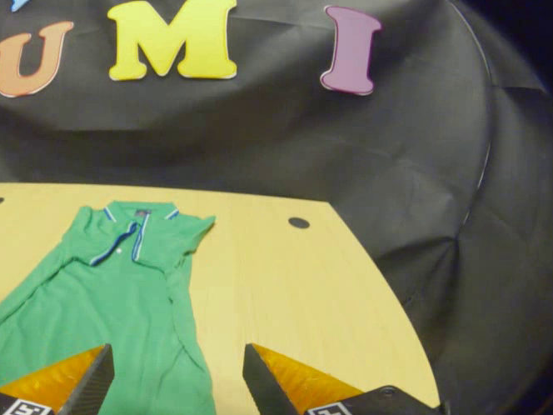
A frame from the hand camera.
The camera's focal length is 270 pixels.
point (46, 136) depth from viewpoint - 22 inches.
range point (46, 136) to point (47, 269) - 22 inches.
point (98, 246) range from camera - 15 inches.
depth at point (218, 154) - 28 inches.
